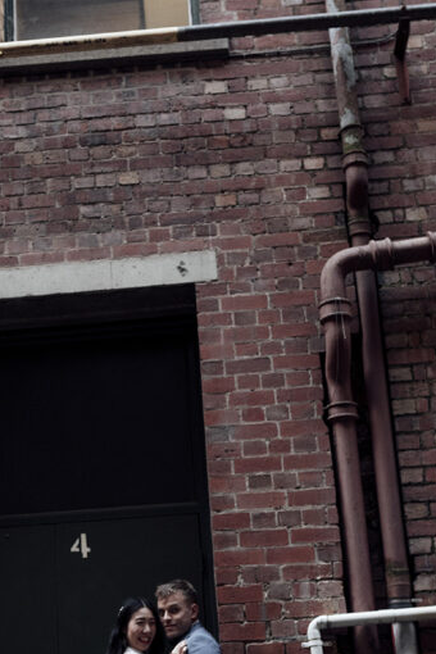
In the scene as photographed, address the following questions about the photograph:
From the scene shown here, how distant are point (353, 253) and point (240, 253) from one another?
2.05ft

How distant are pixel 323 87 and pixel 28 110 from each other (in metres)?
1.64

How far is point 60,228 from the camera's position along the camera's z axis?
6167 mm

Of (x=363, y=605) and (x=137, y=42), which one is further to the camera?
(x=137, y=42)

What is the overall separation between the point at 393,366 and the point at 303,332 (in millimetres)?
484

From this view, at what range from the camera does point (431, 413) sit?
5.82 meters

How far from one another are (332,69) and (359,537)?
2611 millimetres

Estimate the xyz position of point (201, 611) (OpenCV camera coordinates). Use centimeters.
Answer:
(-8, 150, 598)

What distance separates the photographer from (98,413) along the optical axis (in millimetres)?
6280

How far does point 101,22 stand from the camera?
7.07m

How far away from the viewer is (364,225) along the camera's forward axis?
6.07 m

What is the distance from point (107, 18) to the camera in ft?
23.2

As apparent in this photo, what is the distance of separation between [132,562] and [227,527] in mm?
672

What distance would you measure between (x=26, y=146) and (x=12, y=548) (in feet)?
7.20

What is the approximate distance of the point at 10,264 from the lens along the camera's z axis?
608 cm

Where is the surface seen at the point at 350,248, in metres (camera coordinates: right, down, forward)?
(0.67, -0.40, 5.95)

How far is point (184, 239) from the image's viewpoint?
6.15m

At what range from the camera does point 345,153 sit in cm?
620

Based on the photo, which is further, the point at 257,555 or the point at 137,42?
the point at 137,42

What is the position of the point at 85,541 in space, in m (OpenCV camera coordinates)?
(-0.70, 1.14, 6.00)
